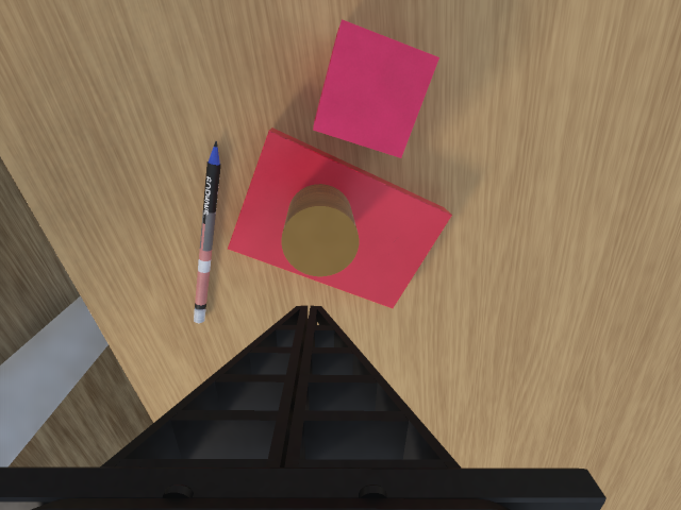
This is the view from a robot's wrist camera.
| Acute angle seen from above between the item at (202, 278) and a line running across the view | 75 degrees |
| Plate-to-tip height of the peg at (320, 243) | 4 cm |
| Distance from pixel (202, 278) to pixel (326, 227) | 11 cm |
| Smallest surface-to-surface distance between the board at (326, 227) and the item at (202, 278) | 1 cm |
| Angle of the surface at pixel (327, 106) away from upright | 90 degrees |
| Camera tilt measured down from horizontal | 63 degrees |
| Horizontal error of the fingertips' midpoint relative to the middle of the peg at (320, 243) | 1 cm |
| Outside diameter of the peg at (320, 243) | 4 cm |
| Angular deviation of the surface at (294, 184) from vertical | 89 degrees |
